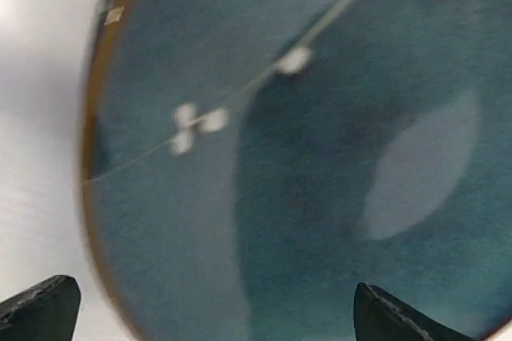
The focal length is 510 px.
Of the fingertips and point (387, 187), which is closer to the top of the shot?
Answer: Point (387, 187).
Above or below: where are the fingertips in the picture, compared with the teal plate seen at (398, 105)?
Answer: Below.
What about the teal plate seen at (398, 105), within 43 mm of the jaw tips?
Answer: No.
